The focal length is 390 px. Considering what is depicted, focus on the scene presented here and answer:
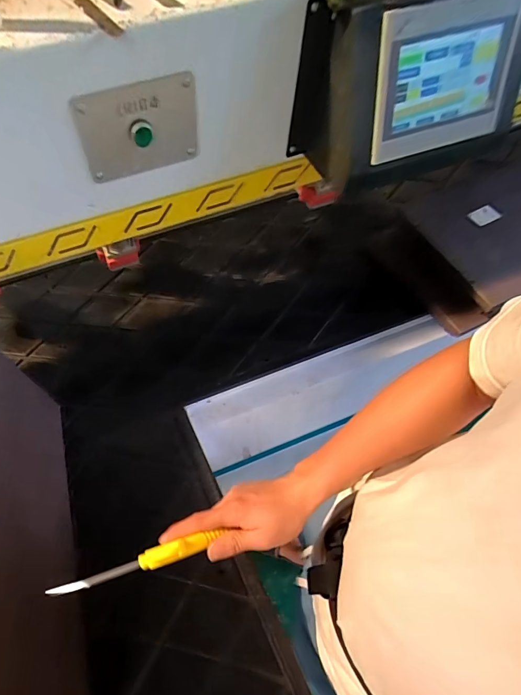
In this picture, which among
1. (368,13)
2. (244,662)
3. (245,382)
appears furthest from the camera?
(245,382)

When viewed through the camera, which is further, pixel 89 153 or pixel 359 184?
pixel 359 184

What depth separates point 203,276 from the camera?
0.931m

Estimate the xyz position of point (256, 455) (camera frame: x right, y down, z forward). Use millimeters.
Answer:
(-14, 257, 868)

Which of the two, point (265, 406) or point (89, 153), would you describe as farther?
point (265, 406)

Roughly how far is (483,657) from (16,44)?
0.653 m

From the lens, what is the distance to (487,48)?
0.629 meters

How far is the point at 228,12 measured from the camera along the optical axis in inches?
20.67

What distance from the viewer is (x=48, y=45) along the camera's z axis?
0.443m

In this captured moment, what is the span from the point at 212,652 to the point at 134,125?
710 mm

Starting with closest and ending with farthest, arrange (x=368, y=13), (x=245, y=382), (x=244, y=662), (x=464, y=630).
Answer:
(x=464, y=630)
(x=244, y=662)
(x=368, y=13)
(x=245, y=382)

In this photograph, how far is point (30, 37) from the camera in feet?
1.437

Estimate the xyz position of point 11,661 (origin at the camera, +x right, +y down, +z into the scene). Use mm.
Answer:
(-295, 372, 377)

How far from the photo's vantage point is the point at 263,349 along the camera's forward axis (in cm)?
81.7

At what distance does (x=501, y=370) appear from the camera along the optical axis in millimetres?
394

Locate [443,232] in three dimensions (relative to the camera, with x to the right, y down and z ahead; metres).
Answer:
(0.376, -0.222, 0.938)

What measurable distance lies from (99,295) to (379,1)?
0.656 meters

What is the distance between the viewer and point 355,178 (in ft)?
2.072

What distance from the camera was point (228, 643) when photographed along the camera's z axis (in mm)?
495

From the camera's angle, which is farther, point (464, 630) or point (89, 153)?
point (89, 153)

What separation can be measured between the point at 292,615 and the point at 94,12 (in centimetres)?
151.1

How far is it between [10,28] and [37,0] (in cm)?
5.8

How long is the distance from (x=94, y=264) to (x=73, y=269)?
4.8cm
